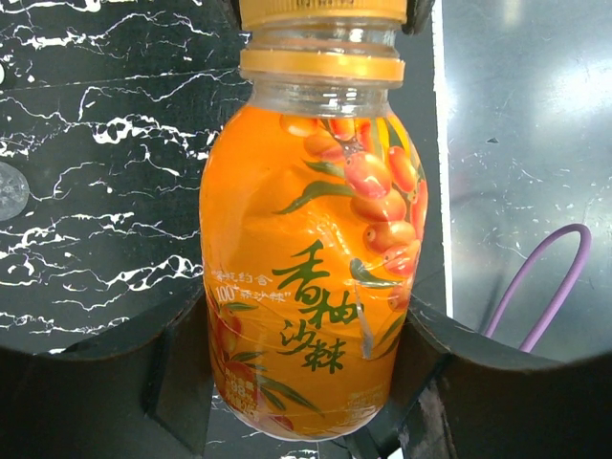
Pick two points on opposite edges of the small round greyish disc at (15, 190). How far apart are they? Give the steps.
Physical size ≈ 5.2 cm
Edges: (15, 168), (15, 216)
Size in the image = 216 − 168 = 48 px
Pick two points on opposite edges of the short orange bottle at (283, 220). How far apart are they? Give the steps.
Physical size ≈ 5.8 cm
Edges: (200, 220), (426, 220)
Size in the image = 426 − 200 = 226 px
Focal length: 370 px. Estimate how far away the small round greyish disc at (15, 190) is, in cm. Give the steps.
Depth = focal length × physical size / size in the image = 370 × 5.2 / 48 = 40.1 cm
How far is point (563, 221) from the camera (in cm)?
40.9
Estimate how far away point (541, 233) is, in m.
0.41
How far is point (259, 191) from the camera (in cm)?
8.3
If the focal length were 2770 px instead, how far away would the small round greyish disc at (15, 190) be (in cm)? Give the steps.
Depth = focal length × physical size / size in the image = 2770 × 5.2 / 48 = 300.1 cm
